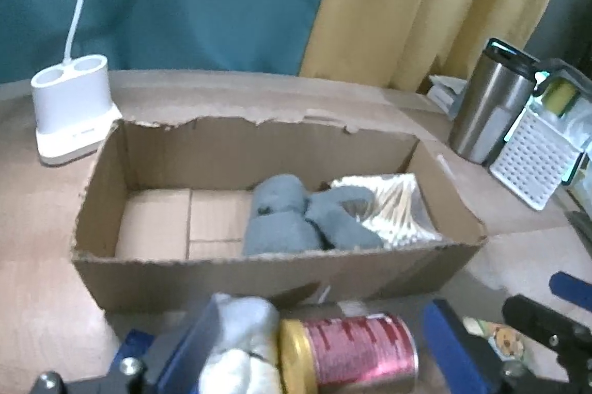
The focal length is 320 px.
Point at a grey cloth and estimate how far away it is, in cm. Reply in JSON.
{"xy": [284, 231], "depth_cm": 19.3}
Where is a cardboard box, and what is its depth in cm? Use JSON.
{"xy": [164, 212], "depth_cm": 22.4}
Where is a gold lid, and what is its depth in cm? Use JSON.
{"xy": [293, 343], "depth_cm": 13.8}
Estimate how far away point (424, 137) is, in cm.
43.3
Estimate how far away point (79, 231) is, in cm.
13.2
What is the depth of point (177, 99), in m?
0.353
